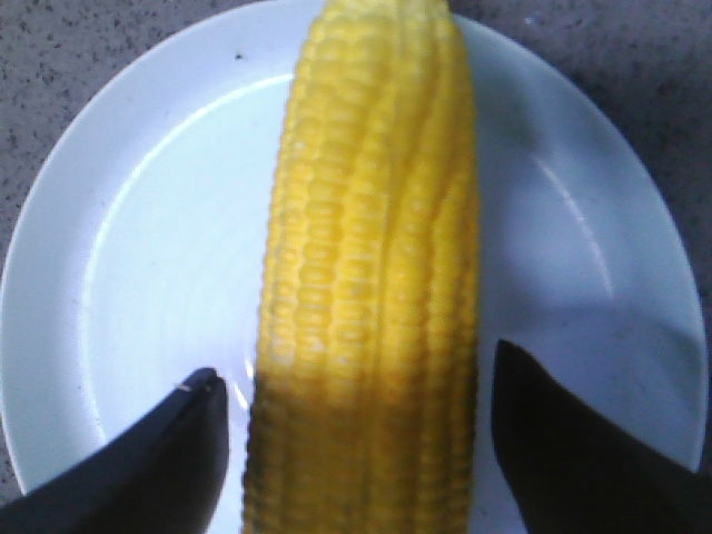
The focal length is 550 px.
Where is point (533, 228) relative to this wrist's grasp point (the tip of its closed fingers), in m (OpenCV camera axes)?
(0.044, -0.038, 0.025)

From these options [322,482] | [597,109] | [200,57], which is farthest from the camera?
[200,57]

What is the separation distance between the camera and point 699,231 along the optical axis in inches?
5.39

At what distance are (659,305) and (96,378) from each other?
0.158 m

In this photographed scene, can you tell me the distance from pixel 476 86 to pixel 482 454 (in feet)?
0.310

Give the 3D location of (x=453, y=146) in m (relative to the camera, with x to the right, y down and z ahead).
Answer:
(0.019, -0.021, 0.105)

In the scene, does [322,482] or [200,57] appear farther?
[200,57]

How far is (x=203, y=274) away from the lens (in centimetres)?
16.4

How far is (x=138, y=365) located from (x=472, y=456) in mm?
107

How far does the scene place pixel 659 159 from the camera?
0.459 ft

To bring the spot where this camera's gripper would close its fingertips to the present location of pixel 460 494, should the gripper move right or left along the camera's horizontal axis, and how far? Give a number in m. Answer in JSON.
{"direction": "right", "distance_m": 0.017}

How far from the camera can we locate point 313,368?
0.100 metres

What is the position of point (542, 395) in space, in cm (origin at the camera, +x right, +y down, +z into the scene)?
(3.3, 2.4, 9.5)

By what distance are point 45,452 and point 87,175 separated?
83 mm

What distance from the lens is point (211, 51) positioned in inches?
6.25

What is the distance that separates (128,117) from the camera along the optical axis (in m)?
0.165

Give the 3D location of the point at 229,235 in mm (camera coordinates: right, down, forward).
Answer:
(-36, -6, 162)

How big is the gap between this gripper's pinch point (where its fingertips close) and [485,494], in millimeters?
51

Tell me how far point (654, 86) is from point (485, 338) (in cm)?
7.8

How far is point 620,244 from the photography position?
132 mm

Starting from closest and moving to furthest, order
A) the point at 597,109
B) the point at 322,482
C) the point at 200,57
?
the point at 322,482 → the point at 597,109 → the point at 200,57

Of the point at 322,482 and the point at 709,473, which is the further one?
the point at 709,473

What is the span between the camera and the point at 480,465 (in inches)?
5.64

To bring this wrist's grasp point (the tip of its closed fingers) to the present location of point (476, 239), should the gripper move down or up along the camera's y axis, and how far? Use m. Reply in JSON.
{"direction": "up", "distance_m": 0.035}

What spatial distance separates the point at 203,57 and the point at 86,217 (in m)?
0.061

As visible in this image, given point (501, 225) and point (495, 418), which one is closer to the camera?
point (495, 418)

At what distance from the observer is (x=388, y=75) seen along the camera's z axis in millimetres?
105
